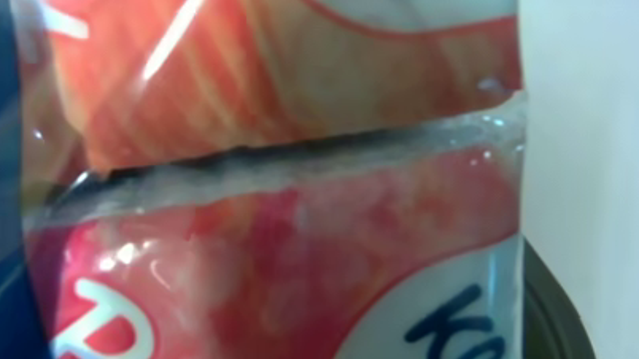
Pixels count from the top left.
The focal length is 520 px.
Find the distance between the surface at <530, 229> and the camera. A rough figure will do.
0.46 metres.
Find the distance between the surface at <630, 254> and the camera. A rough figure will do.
0.41 metres.
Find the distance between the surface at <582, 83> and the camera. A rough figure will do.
0.36 metres.
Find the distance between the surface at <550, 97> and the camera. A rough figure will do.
0.38 metres.
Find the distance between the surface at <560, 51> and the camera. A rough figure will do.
0.35 metres.
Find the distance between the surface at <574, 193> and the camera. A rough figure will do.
0.41 metres.
